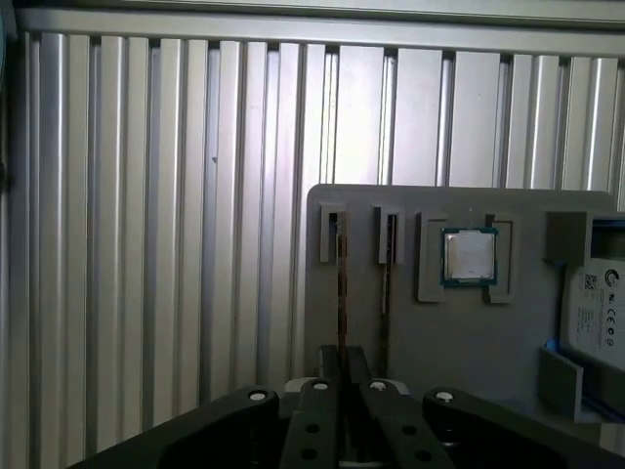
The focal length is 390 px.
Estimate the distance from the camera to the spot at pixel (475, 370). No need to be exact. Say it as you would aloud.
twenty-six centimetres
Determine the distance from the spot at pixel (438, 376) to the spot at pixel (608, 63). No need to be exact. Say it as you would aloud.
twenty-four centimetres
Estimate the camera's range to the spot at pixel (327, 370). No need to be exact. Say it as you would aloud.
thirteen centimetres
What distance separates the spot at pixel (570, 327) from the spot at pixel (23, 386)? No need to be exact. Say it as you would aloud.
thirty-seven centimetres
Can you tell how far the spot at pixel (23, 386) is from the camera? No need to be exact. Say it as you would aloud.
twenty-seven centimetres
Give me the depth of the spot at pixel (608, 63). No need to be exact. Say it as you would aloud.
twenty-six centimetres
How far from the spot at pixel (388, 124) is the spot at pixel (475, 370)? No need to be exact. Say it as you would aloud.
eighteen centimetres
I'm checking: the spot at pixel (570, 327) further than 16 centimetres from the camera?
yes
